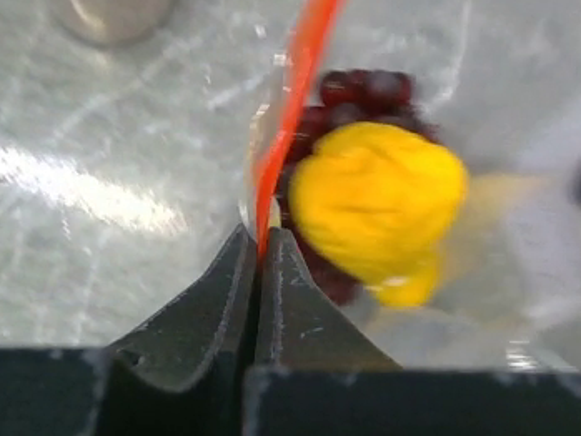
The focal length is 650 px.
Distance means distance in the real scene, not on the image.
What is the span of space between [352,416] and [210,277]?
0.263 ft

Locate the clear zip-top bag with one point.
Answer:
(580, 77)

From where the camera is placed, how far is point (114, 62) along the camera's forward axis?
1.402ft

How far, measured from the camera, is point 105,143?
0.421 meters

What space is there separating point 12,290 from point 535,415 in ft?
1.355

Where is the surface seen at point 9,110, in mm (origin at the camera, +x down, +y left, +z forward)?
(-69, 180, 411)

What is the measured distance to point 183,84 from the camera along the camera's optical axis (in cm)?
43.5

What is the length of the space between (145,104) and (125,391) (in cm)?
40.7

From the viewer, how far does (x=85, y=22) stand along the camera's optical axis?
0.392 m

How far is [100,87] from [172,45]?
0.056 metres

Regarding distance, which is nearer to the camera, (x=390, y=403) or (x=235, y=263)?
(x=390, y=403)

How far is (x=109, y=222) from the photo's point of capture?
0.417m

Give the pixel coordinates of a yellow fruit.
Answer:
[378, 197]

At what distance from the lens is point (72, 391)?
0.034m

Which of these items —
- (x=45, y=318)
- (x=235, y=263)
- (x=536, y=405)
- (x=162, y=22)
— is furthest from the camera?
(x=162, y=22)

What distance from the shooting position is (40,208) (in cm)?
40.9

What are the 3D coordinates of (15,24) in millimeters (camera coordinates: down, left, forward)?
(-127, 180, 417)

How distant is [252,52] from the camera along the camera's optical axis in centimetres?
44.7

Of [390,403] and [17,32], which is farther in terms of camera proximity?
[17,32]
